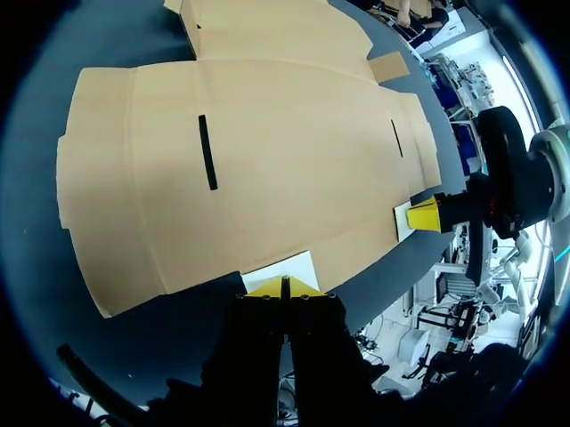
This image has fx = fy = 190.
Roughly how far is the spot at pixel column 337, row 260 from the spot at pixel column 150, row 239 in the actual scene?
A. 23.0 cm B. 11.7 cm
B. 11.7 cm
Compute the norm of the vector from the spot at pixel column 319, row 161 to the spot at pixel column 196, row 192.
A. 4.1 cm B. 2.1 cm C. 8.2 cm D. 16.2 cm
C. 8.2 cm
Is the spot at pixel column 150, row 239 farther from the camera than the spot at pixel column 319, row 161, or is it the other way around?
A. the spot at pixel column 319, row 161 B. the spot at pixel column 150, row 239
A. the spot at pixel column 319, row 161
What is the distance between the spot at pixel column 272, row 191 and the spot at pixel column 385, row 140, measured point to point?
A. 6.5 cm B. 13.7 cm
B. 13.7 cm
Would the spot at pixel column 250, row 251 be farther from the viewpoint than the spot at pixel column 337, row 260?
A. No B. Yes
A. No
